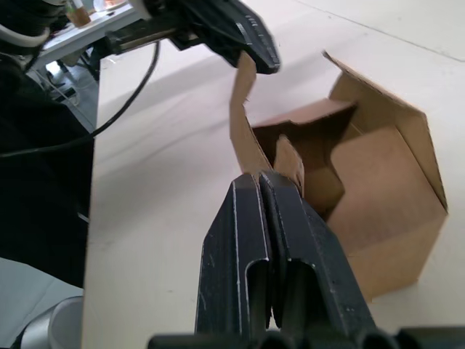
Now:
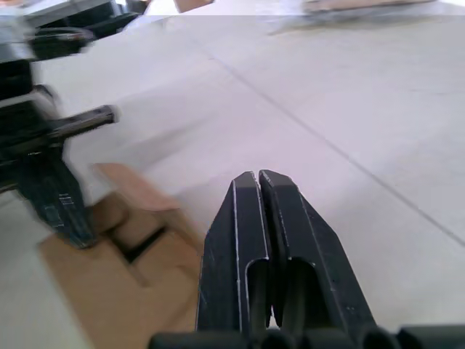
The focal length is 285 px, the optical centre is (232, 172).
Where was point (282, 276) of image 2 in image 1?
on the gripper
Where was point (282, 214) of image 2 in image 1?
on the gripper
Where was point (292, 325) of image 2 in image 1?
on the gripper
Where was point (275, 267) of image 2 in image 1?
on the gripper
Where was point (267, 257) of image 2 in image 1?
on the gripper
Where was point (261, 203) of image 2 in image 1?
on the gripper
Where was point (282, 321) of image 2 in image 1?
on the gripper
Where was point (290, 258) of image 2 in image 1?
on the gripper
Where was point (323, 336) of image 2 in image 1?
on the gripper
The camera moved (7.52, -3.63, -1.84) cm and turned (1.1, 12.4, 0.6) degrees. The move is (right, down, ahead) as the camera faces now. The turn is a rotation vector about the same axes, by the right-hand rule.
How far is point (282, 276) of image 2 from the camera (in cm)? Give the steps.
Same point in image 1: it moves with the camera, so can't triangulate
Estimated depth ≈ 6.3 cm
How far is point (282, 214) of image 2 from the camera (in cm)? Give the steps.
Same point in image 1: it moves with the camera, so can't triangulate
Estimated depth ≈ 6.9 cm
